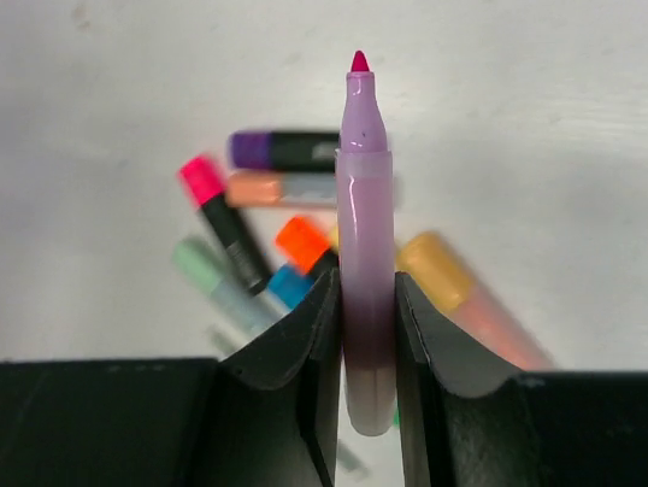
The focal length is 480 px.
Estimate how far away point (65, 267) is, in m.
0.425
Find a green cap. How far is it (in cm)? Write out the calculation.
Pixel: (192, 258)
Opposite edges: (185, 277), (209, 253)
Span in the image = sqrt((209 - 185)^2 + (277 - 253)^2) = 34 px
Actual span: about 2.6 cm
Distance = focal length * actual span / span in the image = 480 * 2.6 / 34 = 36.7 cm
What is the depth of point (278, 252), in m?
0.328
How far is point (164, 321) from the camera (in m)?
0.379
